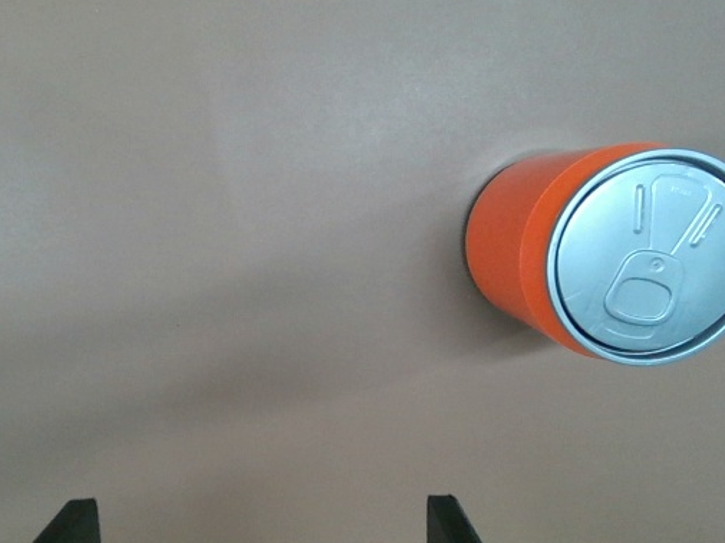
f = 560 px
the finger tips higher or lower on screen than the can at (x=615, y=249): lower
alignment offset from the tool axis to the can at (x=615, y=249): right by 0.249 m / up by 0.070 m
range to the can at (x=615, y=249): 0.414 m
